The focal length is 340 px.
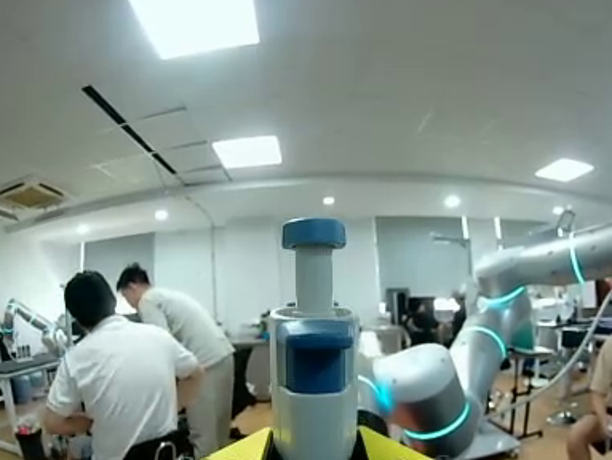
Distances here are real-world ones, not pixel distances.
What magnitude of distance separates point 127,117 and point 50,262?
13.253 ft

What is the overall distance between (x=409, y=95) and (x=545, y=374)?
3845 mm

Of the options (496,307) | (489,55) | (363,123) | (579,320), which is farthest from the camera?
(579,320)

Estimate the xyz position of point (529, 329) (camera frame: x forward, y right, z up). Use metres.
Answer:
(2.088, 1.702, -0.669)

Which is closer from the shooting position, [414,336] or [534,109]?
[534,109]

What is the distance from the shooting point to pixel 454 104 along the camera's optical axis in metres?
2.434

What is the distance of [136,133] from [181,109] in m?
0.514

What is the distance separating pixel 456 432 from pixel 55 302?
6.209 m

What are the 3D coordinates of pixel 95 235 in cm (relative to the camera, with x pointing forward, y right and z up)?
(510.0, -363.8, 8.3)

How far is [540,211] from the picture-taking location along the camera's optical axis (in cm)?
497.7

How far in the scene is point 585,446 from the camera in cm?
91.8

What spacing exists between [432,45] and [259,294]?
14.239 feet

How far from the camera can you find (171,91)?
210.2 cm

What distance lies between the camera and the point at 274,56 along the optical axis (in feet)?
6.280

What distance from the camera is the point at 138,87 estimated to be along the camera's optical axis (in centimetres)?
194.6

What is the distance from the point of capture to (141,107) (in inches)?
86.59

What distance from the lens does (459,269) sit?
18.001ft

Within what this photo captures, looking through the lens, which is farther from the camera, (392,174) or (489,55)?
(392,174)

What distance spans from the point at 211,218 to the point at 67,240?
9.148 ft

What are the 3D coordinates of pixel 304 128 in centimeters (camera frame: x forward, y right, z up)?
(289.7, -1.6, 89.8)

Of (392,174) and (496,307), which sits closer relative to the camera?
(496,307)

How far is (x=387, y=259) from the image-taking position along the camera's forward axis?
5500mm

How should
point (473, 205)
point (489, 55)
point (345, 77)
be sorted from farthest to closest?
point (473, 205) → point (345, 77) → point (489, 55)
